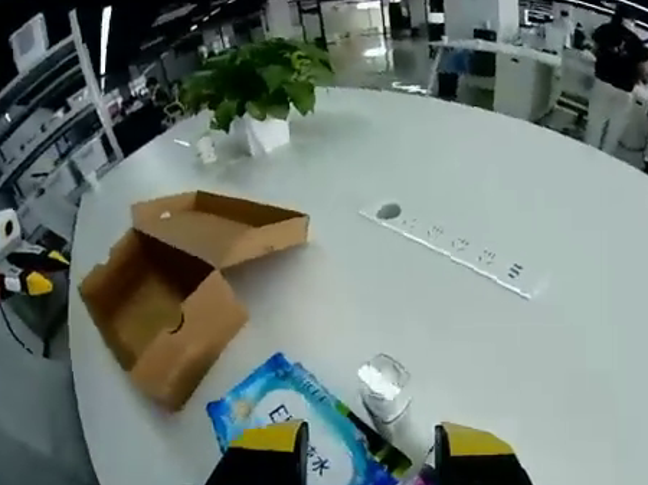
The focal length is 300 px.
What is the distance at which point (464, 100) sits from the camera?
10.725 ft

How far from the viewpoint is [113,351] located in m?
0.270

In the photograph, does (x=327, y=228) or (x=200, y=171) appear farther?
(x=200, y=171)

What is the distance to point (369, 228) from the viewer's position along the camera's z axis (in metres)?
0.454

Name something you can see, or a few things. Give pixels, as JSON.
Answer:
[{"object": "blue wipes pack", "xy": [314, 451]}]

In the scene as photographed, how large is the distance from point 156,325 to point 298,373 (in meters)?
0.272

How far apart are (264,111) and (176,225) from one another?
32.4 cm

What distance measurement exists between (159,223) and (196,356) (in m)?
0.275

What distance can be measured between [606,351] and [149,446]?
55.3cm

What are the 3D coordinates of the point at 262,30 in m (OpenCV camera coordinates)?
(-1.482, -4.555, 5.308)

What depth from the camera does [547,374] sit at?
0.737ft

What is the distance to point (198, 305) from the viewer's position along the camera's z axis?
30.5cm

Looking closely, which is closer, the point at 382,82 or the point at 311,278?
the point at 311,278

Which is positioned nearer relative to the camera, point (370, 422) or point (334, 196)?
point (370, 422)

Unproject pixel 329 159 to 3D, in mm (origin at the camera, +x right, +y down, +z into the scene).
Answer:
(8, -186, 661)

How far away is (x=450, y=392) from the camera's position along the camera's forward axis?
0.809ft

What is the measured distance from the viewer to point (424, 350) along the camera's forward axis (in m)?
0.288

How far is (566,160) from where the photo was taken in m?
0.509
